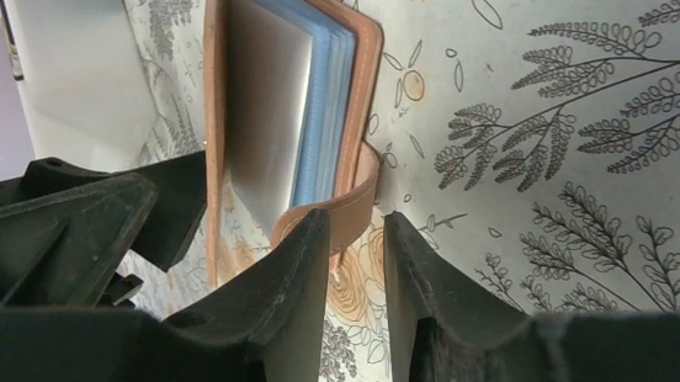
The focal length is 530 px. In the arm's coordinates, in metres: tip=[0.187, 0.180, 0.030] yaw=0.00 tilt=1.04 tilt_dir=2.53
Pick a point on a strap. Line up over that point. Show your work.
Strap: pixel (355, 203)
Spot straight below the gripper: (430, 200)
Error right in the image ≈ -0.014 m
Error up in the image ≈ -0.001 m
Image right, in the arm's axes = (cos(yaw), sin(yaw)) = (cos(0.00), sin(0.00)) = (1.000, 0.000)
Image up, in the arm's axes = (-sin(yaw), cos(yaw)) = (0.000, 1.000)
Move = error right × image right + error up × image up = -0.014 × (1.000, 0.000) + (-0.001) × (0.000, 1.000) = (-0.014, -0.001) m
New position = tip + move = (0.187, 0.180) + (-0.014, -0.001) = (0.173, 0.179) m
Distance to move = √((-0.014)² + (-0.001)²) = 0.014 m
Lined up to begin with (within 0.02 m)? 0.014 < 0.02, so yes
